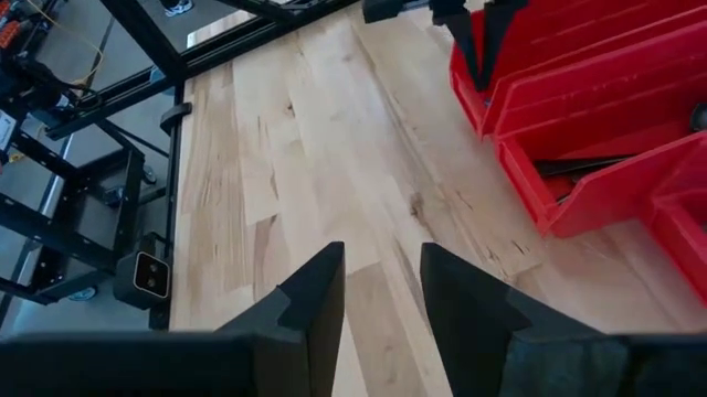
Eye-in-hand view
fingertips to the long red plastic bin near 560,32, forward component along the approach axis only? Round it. 30 centimeters
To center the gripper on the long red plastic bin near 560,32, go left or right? right
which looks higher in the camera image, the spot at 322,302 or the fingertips the fingertips
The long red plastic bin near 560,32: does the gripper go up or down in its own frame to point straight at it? up
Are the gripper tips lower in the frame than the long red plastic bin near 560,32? yes
